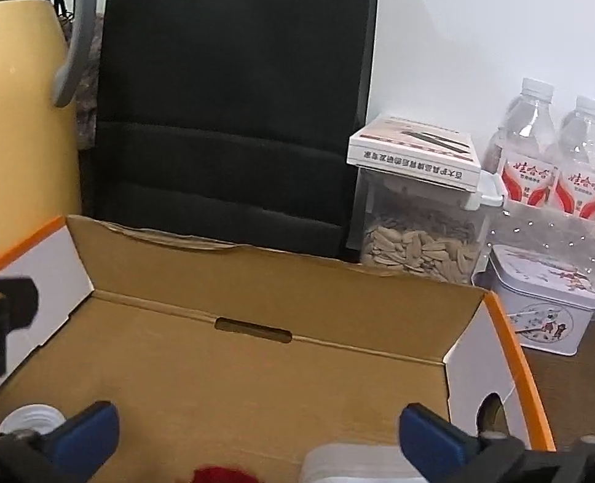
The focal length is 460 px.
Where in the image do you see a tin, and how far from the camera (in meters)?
(543, 298), 0.347 meters

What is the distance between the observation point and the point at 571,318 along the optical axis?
13.69 inches

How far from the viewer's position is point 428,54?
426 millimetres

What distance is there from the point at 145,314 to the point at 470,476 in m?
0.303

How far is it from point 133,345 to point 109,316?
0.131 feet

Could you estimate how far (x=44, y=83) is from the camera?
295 millimetres

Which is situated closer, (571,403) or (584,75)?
(571,403)

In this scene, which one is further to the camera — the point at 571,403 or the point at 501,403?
the point at 571,403

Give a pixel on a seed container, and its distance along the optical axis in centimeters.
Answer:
[420, 237], 36.5 centimeters

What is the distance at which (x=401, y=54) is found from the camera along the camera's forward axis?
432 mm

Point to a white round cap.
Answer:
(29,418)

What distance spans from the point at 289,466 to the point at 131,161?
0.319 m

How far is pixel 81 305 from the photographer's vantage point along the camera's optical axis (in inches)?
13.01

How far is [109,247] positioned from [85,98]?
0.599 ft

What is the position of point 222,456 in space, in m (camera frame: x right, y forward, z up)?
(-0.040, 0.228, -0.117)

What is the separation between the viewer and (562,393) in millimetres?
309

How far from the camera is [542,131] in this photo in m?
0.395

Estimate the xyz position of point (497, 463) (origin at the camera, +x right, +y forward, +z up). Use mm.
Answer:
(40, 74, -41)

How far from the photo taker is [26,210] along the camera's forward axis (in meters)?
0.316

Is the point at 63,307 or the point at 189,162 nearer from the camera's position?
the point at 63,307
